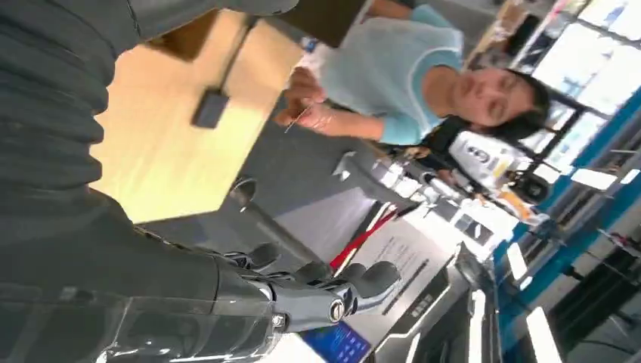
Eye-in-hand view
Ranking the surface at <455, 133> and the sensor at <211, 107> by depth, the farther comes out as the surface at <455, 133>.
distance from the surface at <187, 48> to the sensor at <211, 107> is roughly 24.3 cm
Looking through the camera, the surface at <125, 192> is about 54.2 cm away.
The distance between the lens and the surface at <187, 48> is 33.2 cm.
